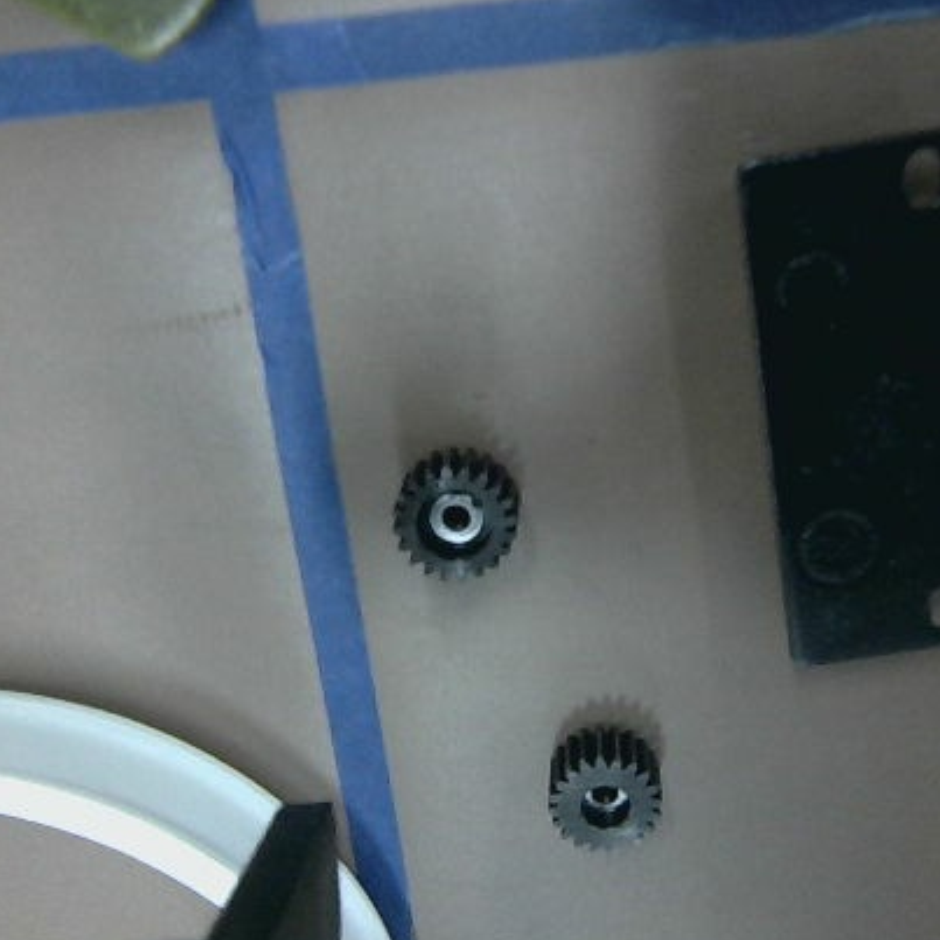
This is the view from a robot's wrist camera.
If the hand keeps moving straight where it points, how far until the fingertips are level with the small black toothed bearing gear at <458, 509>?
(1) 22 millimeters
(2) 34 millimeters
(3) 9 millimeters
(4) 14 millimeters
2
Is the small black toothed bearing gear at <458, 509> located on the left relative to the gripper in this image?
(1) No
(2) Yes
2
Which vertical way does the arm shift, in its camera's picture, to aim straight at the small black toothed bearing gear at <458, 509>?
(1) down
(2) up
2
